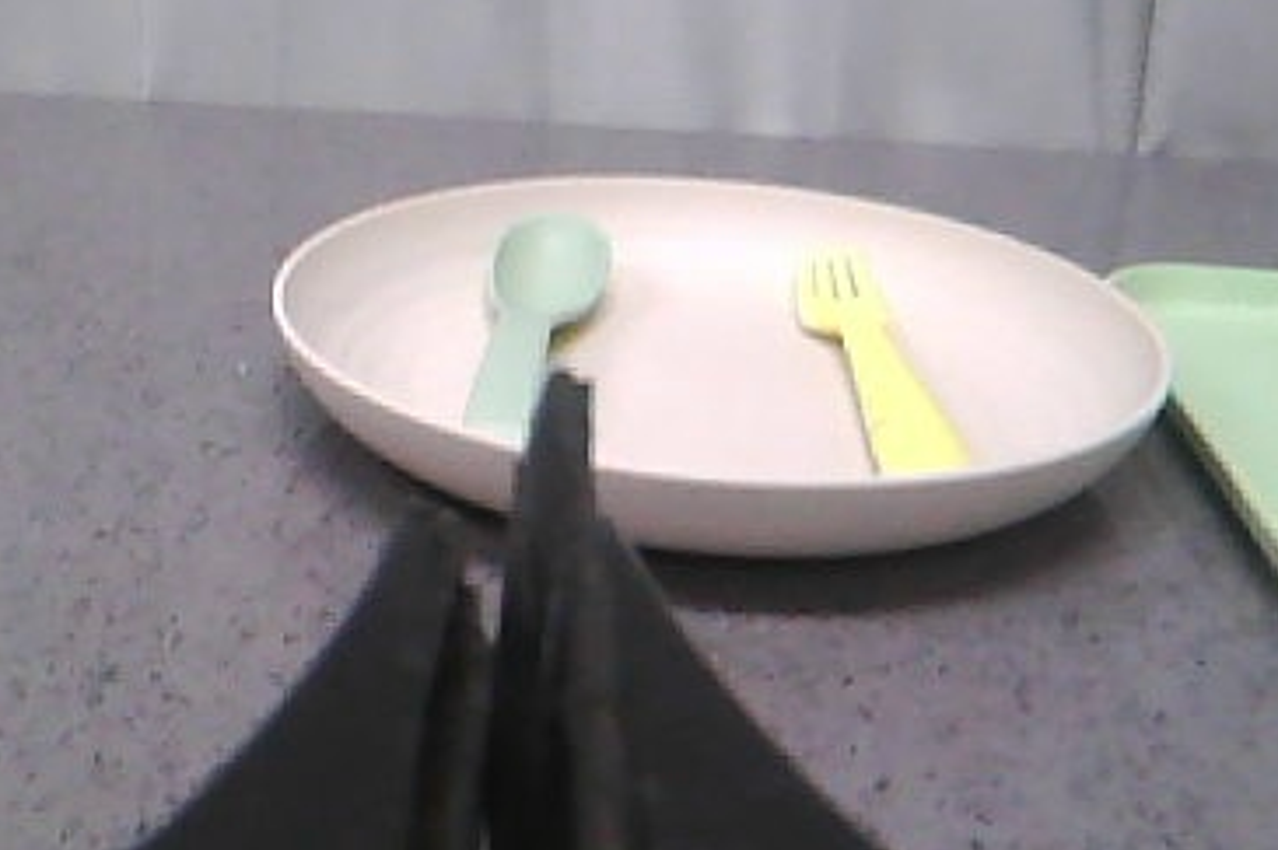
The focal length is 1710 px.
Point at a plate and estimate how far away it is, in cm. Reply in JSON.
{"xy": [726, 438], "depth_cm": 42.8}
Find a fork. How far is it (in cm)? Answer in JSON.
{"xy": [838, 292], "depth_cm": 51.0}
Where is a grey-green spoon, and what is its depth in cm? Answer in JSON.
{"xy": [547, 271], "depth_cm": 49.9}
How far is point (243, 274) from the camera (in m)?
0.557
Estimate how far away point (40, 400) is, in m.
0.448
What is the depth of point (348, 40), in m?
0.770
